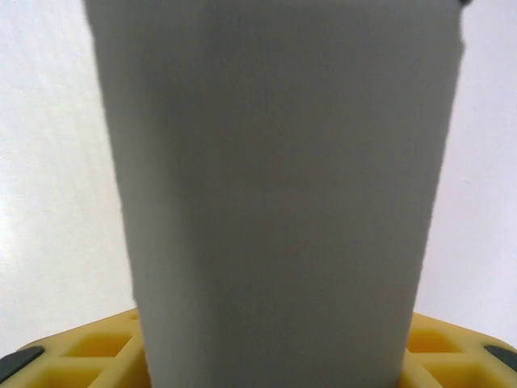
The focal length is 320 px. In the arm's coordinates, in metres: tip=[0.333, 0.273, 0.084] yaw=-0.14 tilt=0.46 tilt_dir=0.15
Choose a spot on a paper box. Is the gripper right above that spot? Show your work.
Paper box: pixel (275, 186)
Spot straight below the gripper: (204, 231)
Offset right in the image: about -0.014 m, after correcting for the viewing angle (in raw pixels, the point is right of the landing spot)
Offset up in the image: about 0.051 m
Image right, in the arm's axes = (cos(yaw), sin(yaw)) = (cos(-0.14), sin(-0.14)) = (0.990, -0.140)
Image up, in the arm's axes = (-sin(yaw), cos(yaw)) = (0.140, 0.990)
Move = offset right * image right + offset up * image up = -0.014 * (0.990, -0.140) + 0.051 * (0.140, 0.990) = (-0.007, 0.052) m
Goal = tip + move = (0.333, 0.273) + (-0.007, 0.052) = (0.326, 0.325) m
Length of the move = sqrt((-0.007)^2 + 0.052^2) = 0.052 m
Lined up (within 0.02 m)? 0.052 >= 0.02, so no
